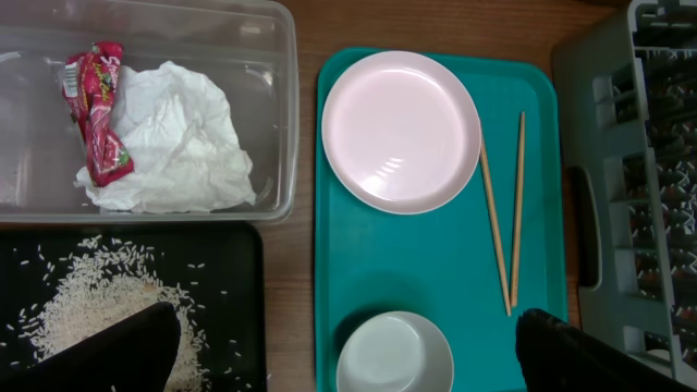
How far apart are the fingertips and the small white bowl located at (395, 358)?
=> Around 0.333 meters.
